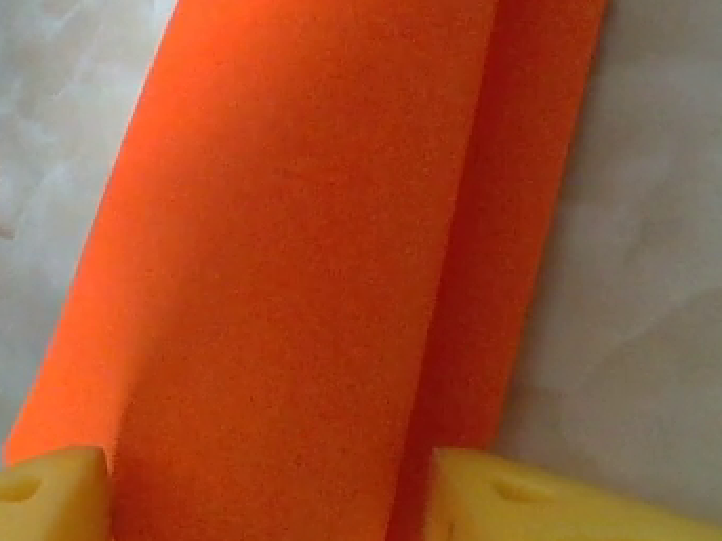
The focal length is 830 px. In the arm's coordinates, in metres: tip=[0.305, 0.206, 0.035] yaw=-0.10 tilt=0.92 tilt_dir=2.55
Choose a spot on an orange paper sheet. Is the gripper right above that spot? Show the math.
Orange paper sheet: pixel (274, 321)
Where the gripper would land: (269, 490)
Gap right in the picture ≈ 0.009 m
Gap up in the picture ≈ 0.022 m
Picture right, in the arm's axes = (cos(yaw), sin(yaw)) = (cos(-0.10), sin(-0.10)) = (0.995, -0.100)
Picture up, in the arm's axes = (-sin(yaw), cos(yaw)) = (0.100, 0.995)
Move = gap right × picture right + gap up × picture up = 0.009 × (0.995, -0.100) + 0.022 × (0.100, 0.995) = (0.011, 0.021) m
Goal = tip + move = (0.305, 0.206) + (0.011, 0.021) = (0.316, 0.227) m
Length of the move = √(0.011² + 0.021²) = 0.024 m
Lined up (within 0.02 m)? 0.024 ≥ 0.02, so no
